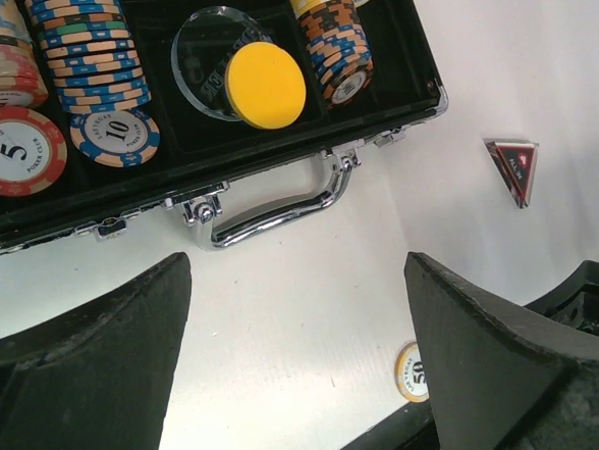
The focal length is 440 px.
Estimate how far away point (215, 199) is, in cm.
21.9
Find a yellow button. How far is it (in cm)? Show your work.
Position in the image: (266, 88)
Opposite edges: (265, 42), (265, 129)
Size in the image = 129 - 42 = 87 px
Physical size ≈ 5.0 cm
Distance from the camera = focal length × physical size / size in the image = 440 × 5.0 / 87 = 25.3 cm
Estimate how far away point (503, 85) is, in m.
0.42
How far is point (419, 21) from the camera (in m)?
0.31
